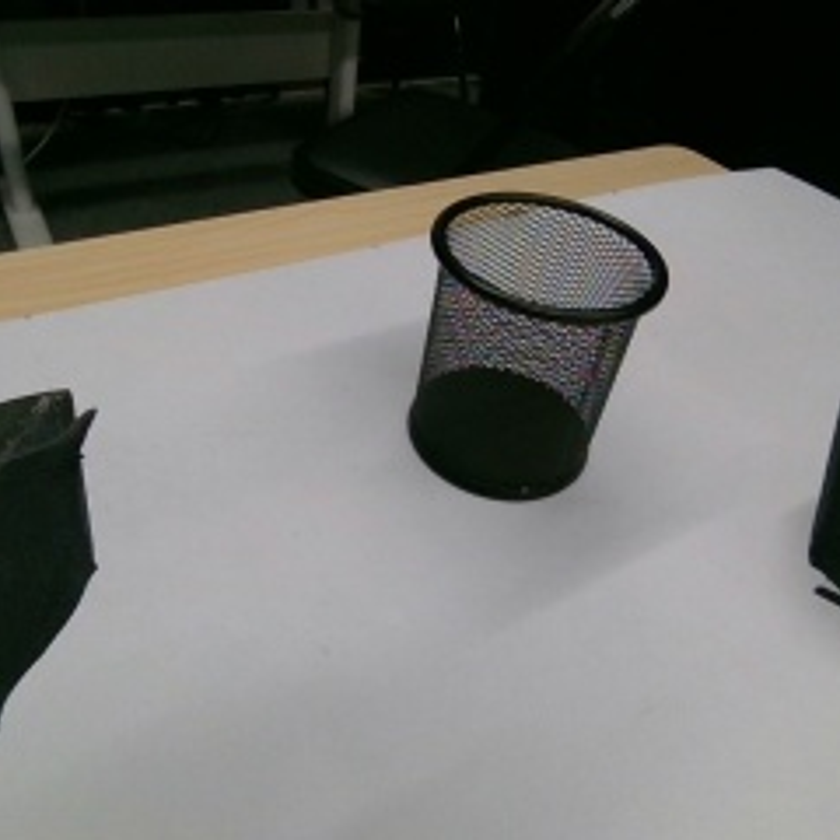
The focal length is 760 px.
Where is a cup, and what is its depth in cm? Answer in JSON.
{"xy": [554, 278], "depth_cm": 33.3}
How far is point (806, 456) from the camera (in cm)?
36.8
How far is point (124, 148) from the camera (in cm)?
191.4
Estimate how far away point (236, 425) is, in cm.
33.6
